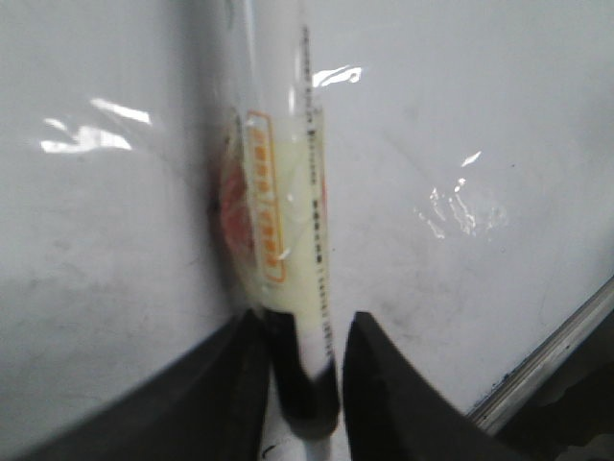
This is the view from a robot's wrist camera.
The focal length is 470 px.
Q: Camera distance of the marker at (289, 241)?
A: 85 mm, roughly.
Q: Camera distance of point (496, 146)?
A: 177 mm, roughly.
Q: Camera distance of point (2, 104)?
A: 78 mm, roughly.
